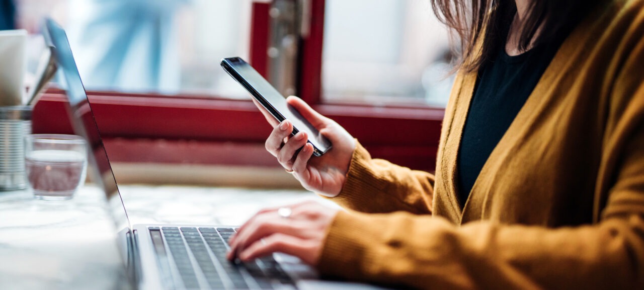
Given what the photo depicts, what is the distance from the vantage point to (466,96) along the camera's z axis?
79 centimetres

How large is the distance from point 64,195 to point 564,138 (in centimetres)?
85

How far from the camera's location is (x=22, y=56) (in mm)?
1024

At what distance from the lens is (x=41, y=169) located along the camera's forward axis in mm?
967

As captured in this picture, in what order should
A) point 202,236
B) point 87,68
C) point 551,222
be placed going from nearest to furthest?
point 551,222 → point 202,236 → point 87,68

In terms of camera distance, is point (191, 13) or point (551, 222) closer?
point (551, 222)

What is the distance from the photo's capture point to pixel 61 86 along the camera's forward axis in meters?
1.16

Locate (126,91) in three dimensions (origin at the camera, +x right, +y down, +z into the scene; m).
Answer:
(-0.45, -0.12, 1.29)

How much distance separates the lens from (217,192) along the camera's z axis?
3.97ft

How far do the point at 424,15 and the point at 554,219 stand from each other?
4.48 ft

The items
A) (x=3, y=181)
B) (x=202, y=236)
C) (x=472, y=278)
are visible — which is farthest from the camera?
(x=3, y=181)

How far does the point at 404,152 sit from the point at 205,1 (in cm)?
61

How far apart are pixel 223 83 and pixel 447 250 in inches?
40.2

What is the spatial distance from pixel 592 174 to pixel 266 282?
32 cm

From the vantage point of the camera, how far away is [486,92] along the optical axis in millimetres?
740

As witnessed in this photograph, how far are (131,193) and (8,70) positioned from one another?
12.4 inches

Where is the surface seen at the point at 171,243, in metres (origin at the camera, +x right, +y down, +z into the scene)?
(-0.16, 0.11, 0.60)

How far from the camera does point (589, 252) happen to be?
44 cm

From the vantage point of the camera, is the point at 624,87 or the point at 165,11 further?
the point at 165,11

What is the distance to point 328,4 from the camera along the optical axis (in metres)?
1.38

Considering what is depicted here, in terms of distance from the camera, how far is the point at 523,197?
0.55 m

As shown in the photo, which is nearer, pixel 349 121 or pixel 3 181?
pixel 3 181

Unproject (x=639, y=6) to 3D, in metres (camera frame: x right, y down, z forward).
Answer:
(0.29, -0.13, 0.51)
